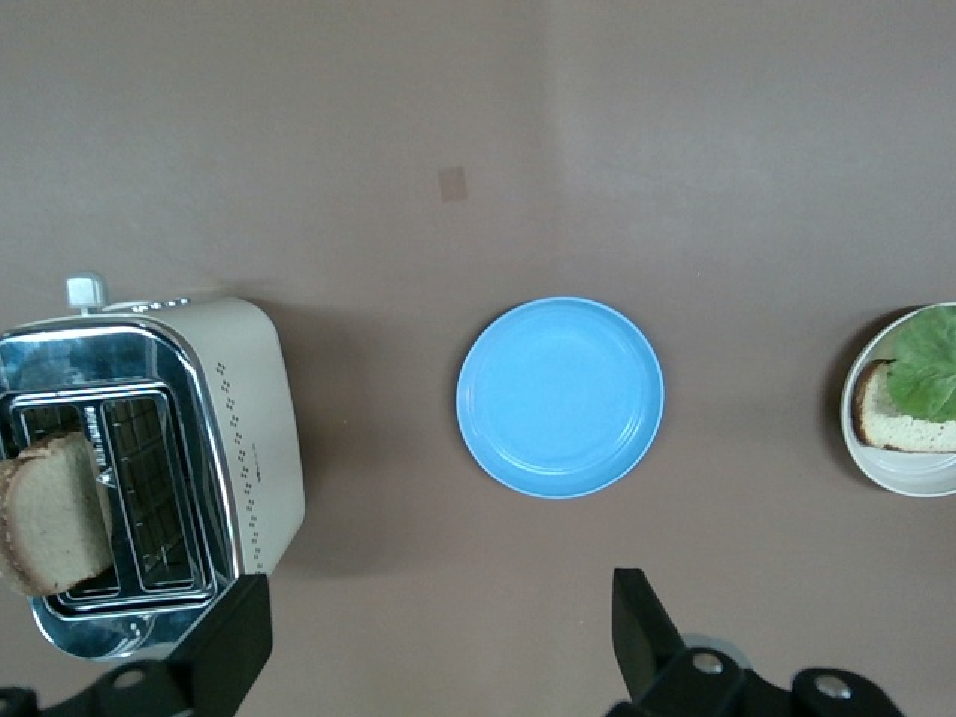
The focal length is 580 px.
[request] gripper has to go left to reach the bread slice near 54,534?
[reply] Yes.
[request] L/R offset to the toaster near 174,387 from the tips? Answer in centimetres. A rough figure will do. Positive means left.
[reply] 19
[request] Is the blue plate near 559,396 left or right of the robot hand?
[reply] right
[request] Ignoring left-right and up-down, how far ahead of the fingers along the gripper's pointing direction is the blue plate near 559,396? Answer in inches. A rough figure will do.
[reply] 16
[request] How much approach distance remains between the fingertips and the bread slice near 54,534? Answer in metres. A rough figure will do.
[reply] 0.20
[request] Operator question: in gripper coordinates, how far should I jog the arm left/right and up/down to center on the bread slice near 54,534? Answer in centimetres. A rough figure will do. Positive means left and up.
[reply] [27, -7]
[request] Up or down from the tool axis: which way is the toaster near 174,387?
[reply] up
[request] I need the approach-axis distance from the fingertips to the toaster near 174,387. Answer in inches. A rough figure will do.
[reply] 9
